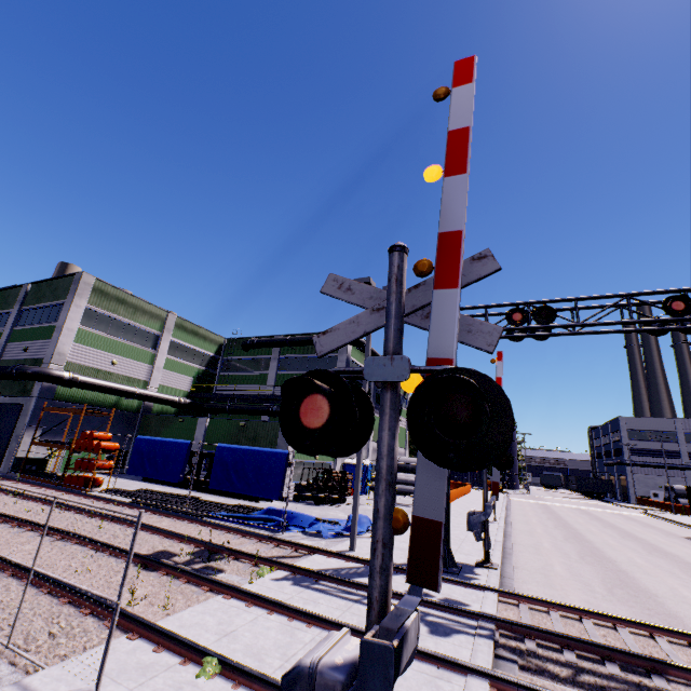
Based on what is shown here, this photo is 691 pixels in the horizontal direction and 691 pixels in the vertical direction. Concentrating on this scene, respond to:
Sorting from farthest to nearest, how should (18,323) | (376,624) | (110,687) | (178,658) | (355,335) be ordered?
(18,323) → (178,658) → (110,687) → (355,335) → (376,624)

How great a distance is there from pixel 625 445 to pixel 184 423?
7385 centimetres

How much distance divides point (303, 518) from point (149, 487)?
45.0 ft

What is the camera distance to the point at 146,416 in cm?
3105

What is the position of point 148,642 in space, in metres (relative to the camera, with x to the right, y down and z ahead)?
(-3.09, 4.67, 5.43)

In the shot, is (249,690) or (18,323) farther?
(18,323)

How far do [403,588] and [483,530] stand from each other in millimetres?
4410

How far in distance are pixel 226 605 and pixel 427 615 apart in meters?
4.20

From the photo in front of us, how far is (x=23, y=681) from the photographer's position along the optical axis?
4348mm

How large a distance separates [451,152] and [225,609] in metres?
8.58

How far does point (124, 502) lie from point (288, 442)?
16.5 m

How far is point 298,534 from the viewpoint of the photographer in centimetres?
1401

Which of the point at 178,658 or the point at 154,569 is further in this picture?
the point at 154,569

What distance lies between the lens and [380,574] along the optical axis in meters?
2.59

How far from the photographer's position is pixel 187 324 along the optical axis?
36312mm

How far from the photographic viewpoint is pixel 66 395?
26.0 m

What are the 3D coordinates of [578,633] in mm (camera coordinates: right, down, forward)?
(5143, 6360, 7637)

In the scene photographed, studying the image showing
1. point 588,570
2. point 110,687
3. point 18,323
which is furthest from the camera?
point 18,323

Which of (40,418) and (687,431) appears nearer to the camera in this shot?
(40,418)

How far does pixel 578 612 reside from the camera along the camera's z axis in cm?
838

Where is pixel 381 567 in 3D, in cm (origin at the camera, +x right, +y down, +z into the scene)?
(27, 167, 260)

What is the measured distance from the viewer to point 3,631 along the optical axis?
5.51 metres

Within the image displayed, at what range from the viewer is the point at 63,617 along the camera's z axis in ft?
19.4
